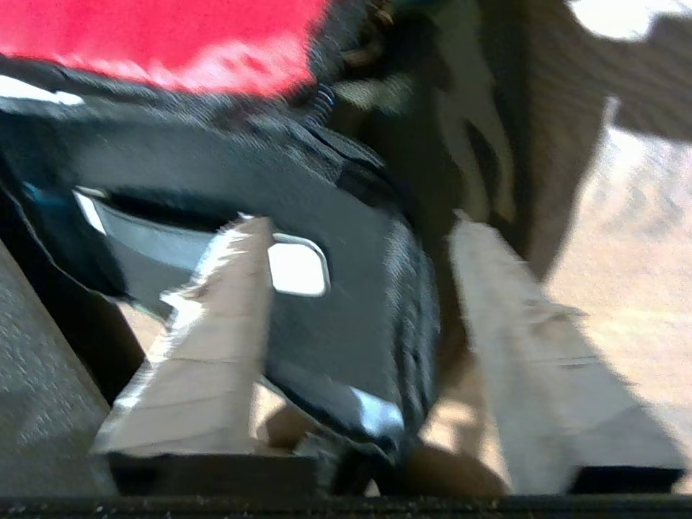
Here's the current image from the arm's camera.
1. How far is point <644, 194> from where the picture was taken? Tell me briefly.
Relative to the camera, point <644, 194> sits at a depth of 26.1 cm.
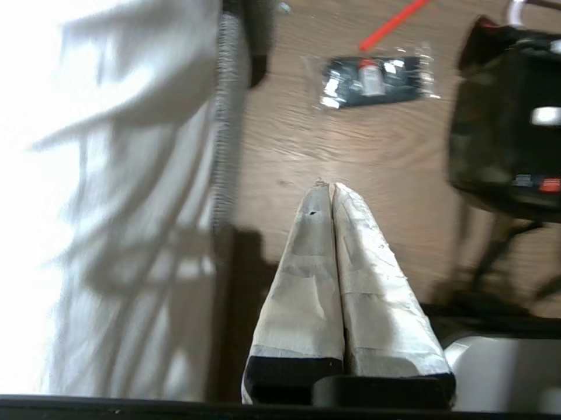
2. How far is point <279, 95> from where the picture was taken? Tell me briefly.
Relative to the camera, point <279, 95> sits at a depth of 65.9 cm.
